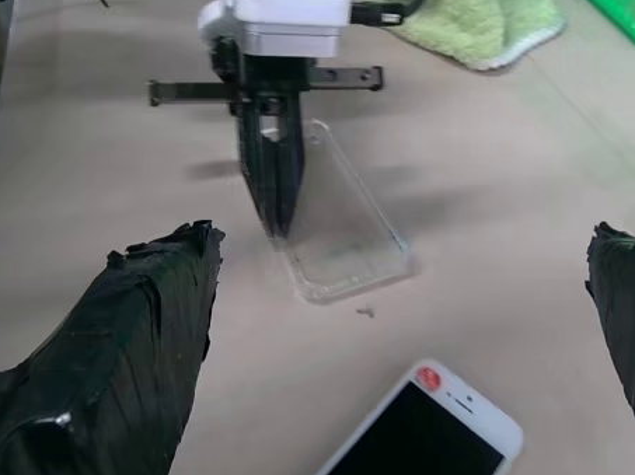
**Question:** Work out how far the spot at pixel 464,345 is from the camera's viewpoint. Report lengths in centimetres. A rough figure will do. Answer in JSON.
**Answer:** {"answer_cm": 25}

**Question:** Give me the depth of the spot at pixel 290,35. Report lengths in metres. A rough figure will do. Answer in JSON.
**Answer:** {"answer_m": 0.23}

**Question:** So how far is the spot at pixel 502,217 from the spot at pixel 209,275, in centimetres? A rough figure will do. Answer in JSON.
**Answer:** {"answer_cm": 23}

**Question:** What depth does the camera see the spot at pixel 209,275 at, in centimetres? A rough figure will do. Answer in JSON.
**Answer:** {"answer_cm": 10}

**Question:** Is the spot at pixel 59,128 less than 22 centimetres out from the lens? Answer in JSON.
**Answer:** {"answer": false}

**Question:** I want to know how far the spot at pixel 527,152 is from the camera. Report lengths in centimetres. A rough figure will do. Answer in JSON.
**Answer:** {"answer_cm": 34}

